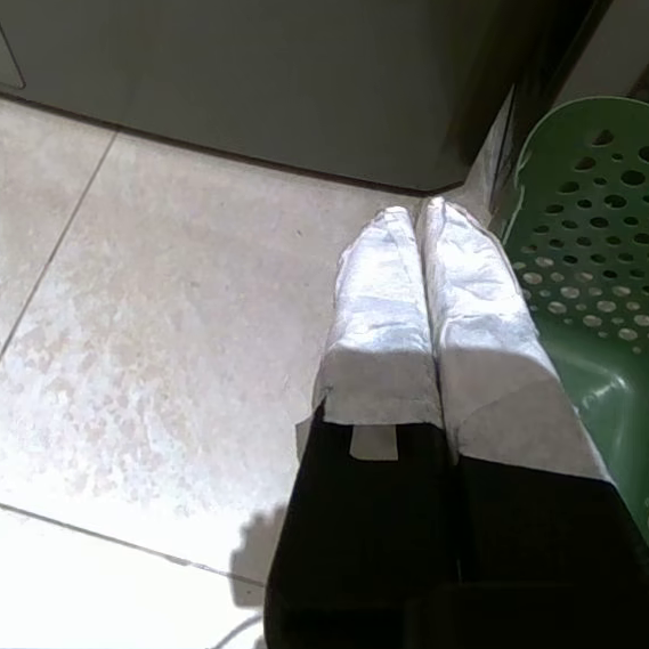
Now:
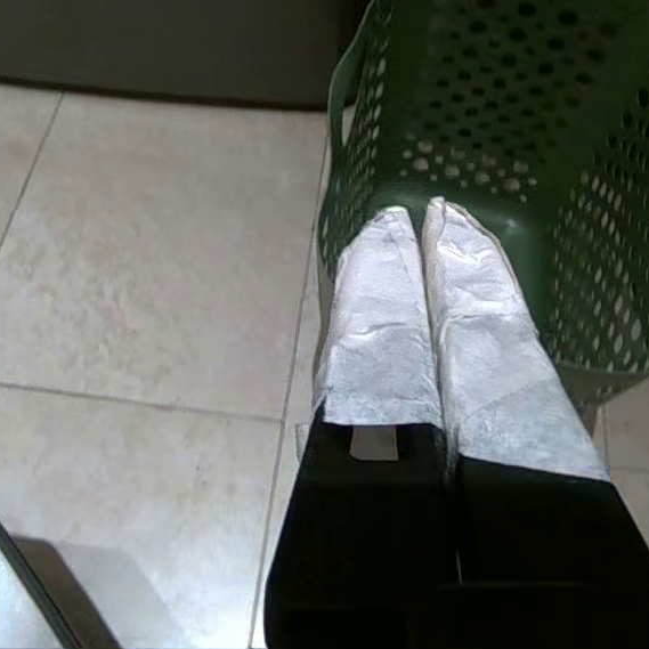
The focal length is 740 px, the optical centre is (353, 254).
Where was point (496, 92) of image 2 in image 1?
[636, 244]
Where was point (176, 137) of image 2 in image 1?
[237, 205]
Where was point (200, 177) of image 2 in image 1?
[258, 261]
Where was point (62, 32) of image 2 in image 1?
[120, 74]
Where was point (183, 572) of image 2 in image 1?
out of view
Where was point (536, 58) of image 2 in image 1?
out of view
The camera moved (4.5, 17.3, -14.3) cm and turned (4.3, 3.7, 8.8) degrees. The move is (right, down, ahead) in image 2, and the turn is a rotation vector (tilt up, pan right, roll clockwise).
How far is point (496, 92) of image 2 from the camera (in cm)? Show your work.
In image 1: (636, 244)
Lens distortion: small
Corrected for the turn = (636, 244) rotated by (-4.3, -3.7, -8.8) degrees = (582, 260)
Shift in y = 260 − 92 = 168 px
Pixels from centre = 260 − 254 = 6 px
Depth = (focal length × move down − pixels from centre × move ahead) / shift = (740 × 17.3 − 6 × (-14.3)) / 168 = (12802 − (-85.8)) / 168 = 12887.8 / 168 = 76.7 cm
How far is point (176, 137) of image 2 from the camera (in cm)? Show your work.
In image 1: (237, 205)
Lens distortion: small
Corrected for the turn = (237, 205) rotated by (-4.3, -3.7, -8.8) degrees = (186, 282)
Shift in y = 282 − 137 = 145 px
Pixels from centre = 282 − 254 = 28 px
Depth = (focal length × move down − pixels from centre × move ahead) / shift = (740 × 17.3 − 28 × (-14.3)) / 145 = (12802 − (-400.4)) / 145 = 13202.4 / 145 = 91.1 cm
